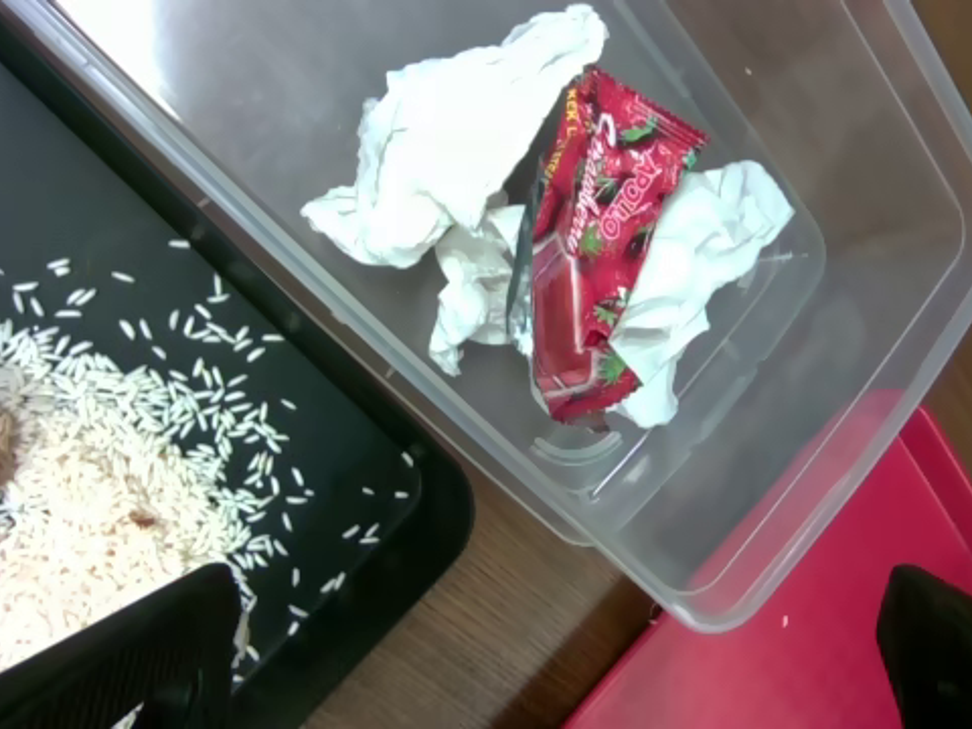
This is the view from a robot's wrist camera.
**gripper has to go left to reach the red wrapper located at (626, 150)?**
no

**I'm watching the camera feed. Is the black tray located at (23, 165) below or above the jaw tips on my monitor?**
In the shot, the black tray located at (23, 165) is above the jaw tips.

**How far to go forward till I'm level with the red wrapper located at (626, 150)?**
The red wrapper located at (626, 150): 18.1 cm.

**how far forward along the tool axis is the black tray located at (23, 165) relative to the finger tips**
13.7 cm ahead.

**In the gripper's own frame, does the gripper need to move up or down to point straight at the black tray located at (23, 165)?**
Move the gripper up.

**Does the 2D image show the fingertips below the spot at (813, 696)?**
No.

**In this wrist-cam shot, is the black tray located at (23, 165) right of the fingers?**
no

